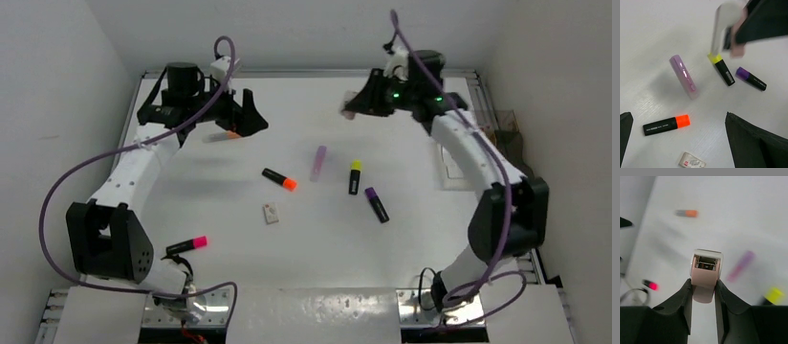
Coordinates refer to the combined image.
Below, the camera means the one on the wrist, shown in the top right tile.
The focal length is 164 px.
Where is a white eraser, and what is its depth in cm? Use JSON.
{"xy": [692, 164], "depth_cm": 36.3}
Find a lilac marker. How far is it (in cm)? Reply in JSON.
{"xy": [684, 76], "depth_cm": 39.8}
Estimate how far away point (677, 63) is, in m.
0.399
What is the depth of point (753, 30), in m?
0.179
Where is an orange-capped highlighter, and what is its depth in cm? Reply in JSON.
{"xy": [665, 125], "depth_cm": 35.6}
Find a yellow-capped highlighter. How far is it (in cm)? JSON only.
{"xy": [721, 69], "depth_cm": 43.7}
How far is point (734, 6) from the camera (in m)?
0.183
